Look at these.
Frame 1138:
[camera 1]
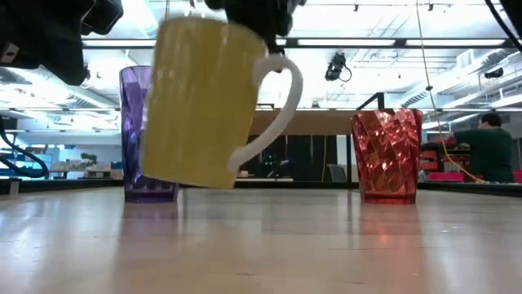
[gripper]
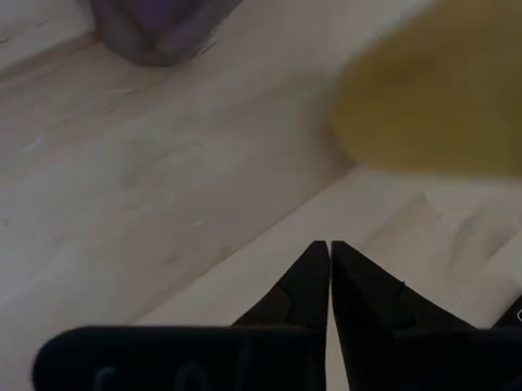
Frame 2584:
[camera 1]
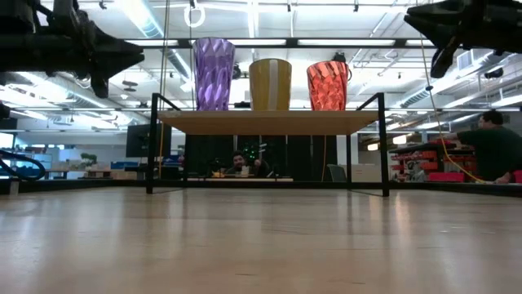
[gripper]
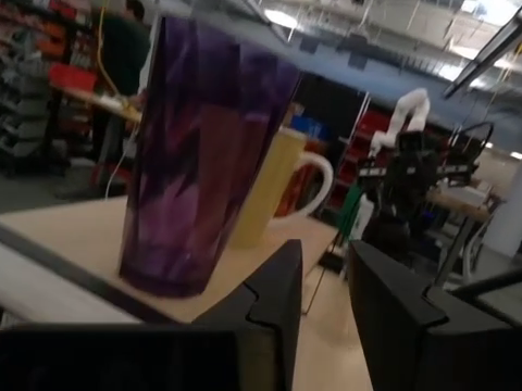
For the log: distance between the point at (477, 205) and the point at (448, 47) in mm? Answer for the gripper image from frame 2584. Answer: 2452
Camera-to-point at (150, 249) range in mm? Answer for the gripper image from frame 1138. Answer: 203
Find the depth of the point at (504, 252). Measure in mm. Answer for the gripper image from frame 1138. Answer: 293
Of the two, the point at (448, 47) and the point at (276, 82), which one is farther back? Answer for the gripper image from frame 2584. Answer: point at (448, 47)
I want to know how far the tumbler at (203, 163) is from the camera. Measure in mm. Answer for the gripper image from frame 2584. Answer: 209
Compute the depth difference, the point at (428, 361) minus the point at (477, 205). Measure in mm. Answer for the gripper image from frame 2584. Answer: -2055
